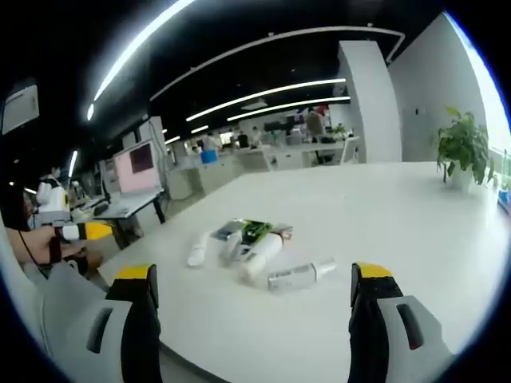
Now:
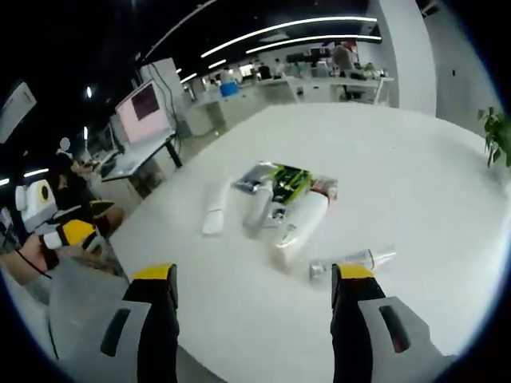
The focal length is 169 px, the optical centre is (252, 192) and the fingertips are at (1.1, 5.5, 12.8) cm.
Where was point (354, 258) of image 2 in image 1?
[299, 269]
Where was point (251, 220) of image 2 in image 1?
[225, 254]
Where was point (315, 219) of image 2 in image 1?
[271, 250]
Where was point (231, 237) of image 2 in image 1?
[209, 268]
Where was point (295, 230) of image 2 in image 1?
[255, 256]
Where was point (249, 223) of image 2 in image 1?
[224, 256]
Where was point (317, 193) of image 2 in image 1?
[273, 234]
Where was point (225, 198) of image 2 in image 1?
[205, 242]
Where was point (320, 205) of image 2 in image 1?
[275, 241]
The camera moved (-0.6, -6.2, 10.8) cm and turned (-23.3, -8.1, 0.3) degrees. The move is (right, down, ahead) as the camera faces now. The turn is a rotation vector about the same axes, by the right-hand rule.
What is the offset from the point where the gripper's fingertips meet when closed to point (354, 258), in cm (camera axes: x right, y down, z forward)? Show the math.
In image 1: (299, 269)
Lens distortion: significant, but it mostly cancels in the depth
With the camera's turn undone = (299, 269) rotated by (23.3, 8.1, -0.3) degrees = (321, 197)
Shift in y = 197 - 258 = -61 px
Pixels from centre = 197 - 192 = 5 px
Depth = (focal length × move down - pixels from centre × move ahead) / shift = (169 × (-6.2) - 5 × 10.8) / (-61) = (-1047.8 - 54) / (-61) = -1101.8 / (-61) = 18.1 cm
Right of the camera ≈ 13.3 cm
Down from the camera ≈ 8.6 cm
Offset = (right, down, depth) - fingertips = (13.3, 8.6, 18.1) - (1.1, 5.5, 12.8) = (12.2, 3.1, 5.3) cm
Is that point where the fingertips would close? no
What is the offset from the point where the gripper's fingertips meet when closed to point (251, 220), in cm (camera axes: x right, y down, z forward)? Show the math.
In image 1: (225, 254)
Lens distortion: too large to triangulate
Depth by eye ≈ 27.8 cm
Right of the camera ≈ -0.3 cm
Down from the camera ≈ 4.7 cm
Offset = (right, down, depth) - fingertips = (-0.3, 4.7, 27.8) - (1.1, 5.5, 12.8) = (-1.4, -0.8, 15.0) cm
Is that point where the fingertips would close? no
